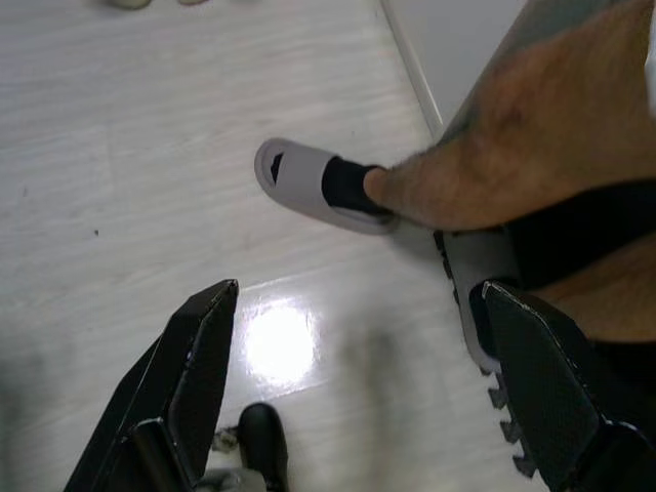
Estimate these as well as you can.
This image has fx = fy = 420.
Q: What depth would a depth sensor at the camera report for the spot at pixel [19, 279], in inches?
A: 27.4 inches
Q: Along the viewing direction, how far away is the spot at pixel [483, 147], in inches?
A: 12.0 inches
Q: Between the spot at pixel [163, 387] and the spot at pixel [454, 195], which is further from where the shot was taken?
A: The spot at pixel [454, 195]
Q: in the picture how much farther away the spot at pixel [391, 424] is than the spot at pixel [551, 349]
(Unit: inches)
A: 22.4 inches
Q: What is the distance between the camera and the spot at pixel [340, 390], in inches?
A: 26.0 inches
